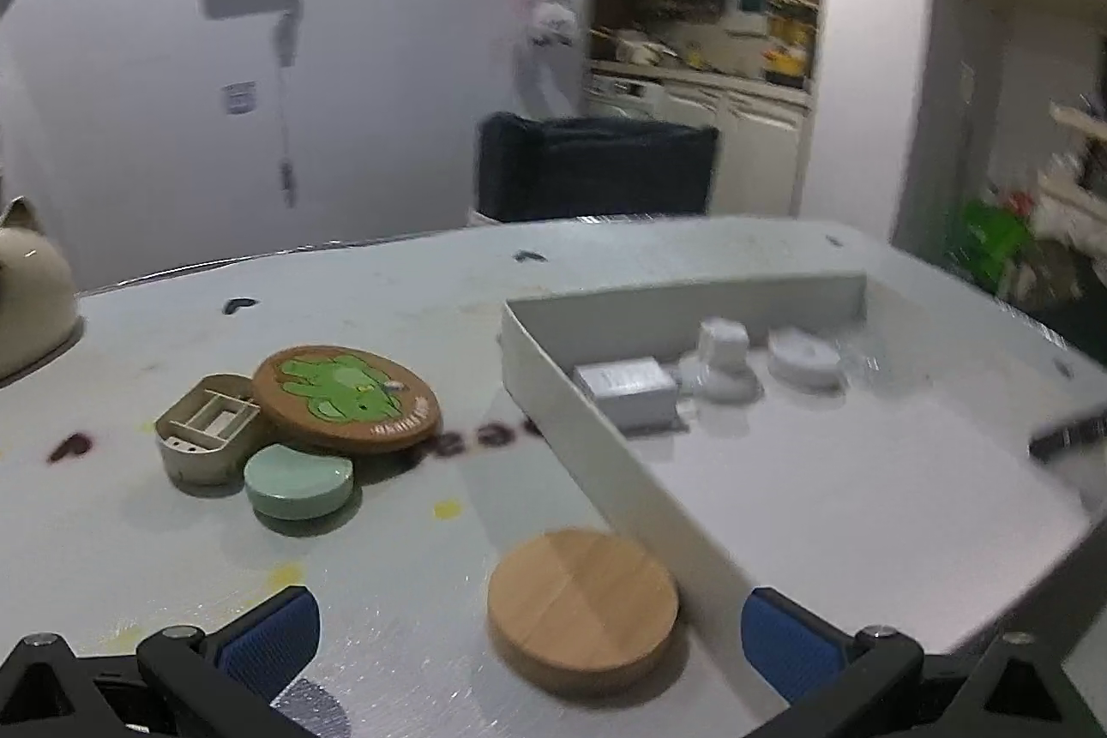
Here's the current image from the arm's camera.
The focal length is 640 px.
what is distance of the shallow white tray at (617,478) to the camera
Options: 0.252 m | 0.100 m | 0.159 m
0.252 m

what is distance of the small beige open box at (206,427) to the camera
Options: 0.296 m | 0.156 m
0.296 m

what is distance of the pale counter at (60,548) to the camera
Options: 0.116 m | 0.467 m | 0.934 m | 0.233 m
0.233 m

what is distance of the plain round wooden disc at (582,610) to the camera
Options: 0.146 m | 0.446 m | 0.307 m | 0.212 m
0.212 m

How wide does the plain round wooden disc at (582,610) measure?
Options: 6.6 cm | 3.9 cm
6.6 cm

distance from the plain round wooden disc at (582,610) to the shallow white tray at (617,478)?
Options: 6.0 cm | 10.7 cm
6.0 cm

